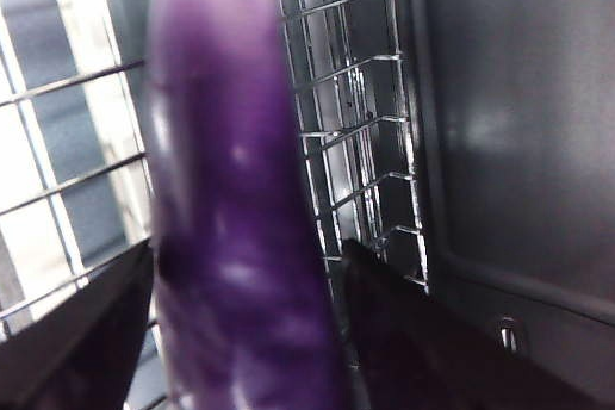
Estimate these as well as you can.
tool-frame planar fingertip move to the eggplant seen at <249, 328> (mm; positive means right and up)	0, -6
measured depth of the eggplant seen at <249, 328> (mm)	111
